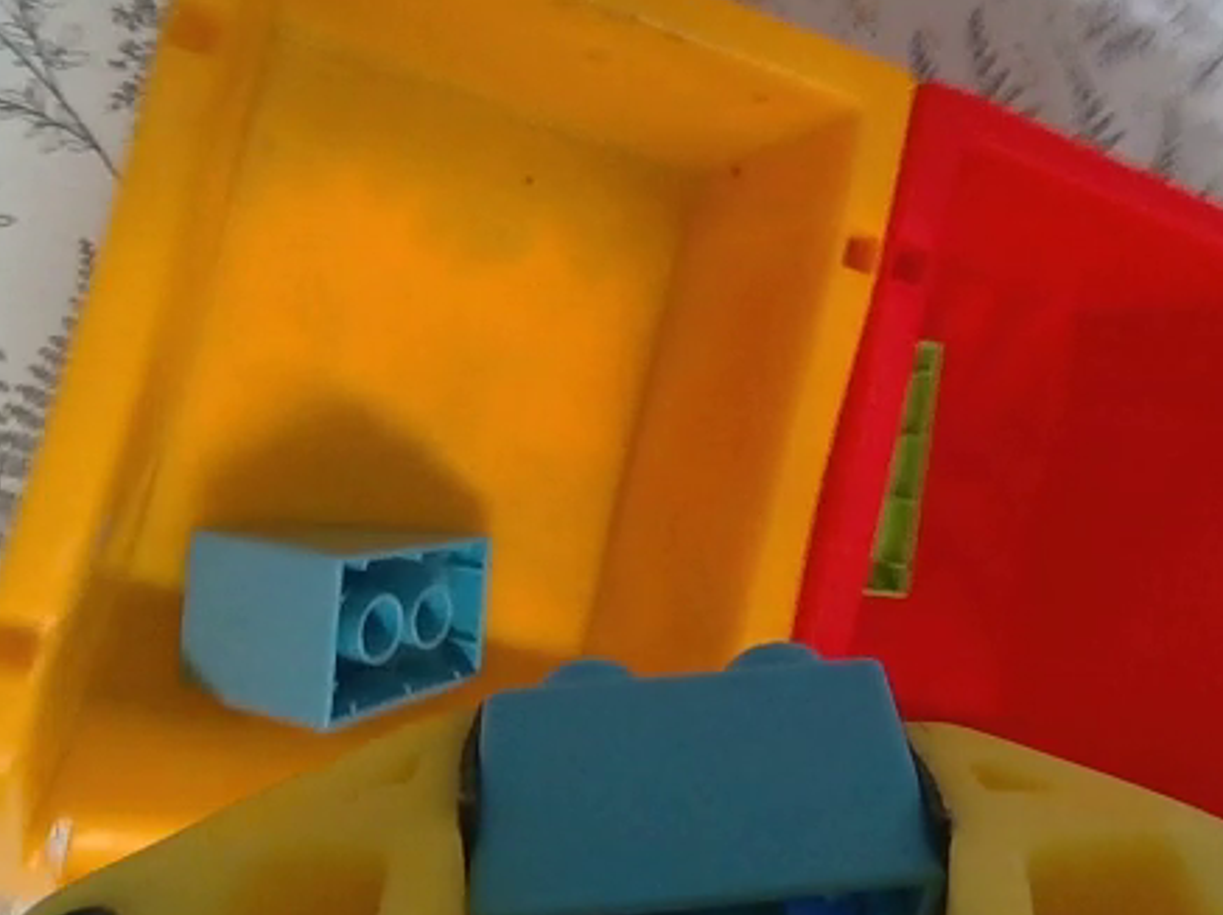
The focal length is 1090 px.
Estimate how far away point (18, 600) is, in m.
0.146
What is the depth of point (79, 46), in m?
0.215
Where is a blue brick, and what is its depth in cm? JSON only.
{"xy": [320, 630], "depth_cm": 19.6}
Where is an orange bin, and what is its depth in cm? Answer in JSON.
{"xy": [499, 225], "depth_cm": 24.4}
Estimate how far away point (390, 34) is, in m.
0.211
